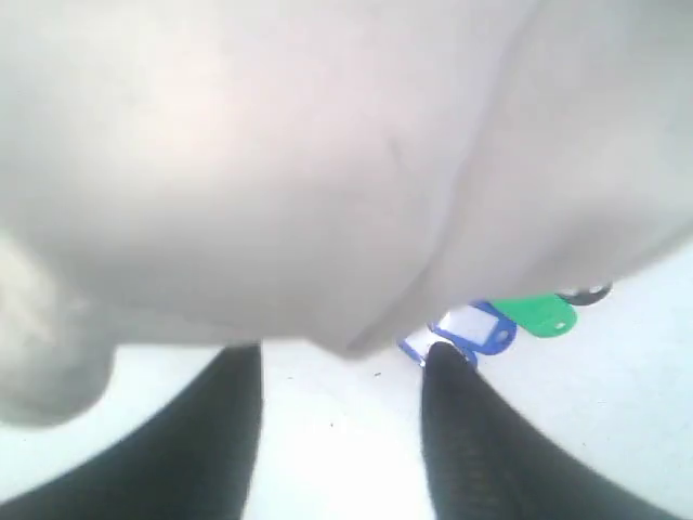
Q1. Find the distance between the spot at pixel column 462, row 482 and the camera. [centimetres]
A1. About 8.4 centimetres

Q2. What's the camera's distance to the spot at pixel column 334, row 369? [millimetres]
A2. About 240 millimetres

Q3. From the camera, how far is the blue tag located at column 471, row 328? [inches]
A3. About 9.2 inches

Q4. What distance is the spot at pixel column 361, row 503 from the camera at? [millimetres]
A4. About 266 millimetres

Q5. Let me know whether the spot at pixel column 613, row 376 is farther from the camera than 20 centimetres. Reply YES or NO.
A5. YES

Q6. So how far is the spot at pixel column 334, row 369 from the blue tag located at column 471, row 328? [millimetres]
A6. About 64 millimetres

